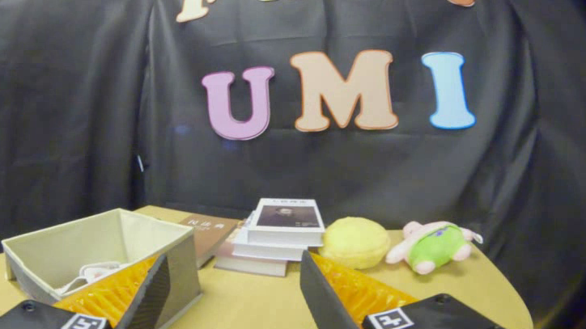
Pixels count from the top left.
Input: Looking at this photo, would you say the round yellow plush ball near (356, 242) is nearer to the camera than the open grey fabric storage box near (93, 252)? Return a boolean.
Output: False
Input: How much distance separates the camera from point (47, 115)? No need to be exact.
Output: Approx. 649 mm
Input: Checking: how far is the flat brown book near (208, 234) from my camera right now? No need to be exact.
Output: Approx. 649 mm
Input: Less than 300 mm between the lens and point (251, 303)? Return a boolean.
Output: False
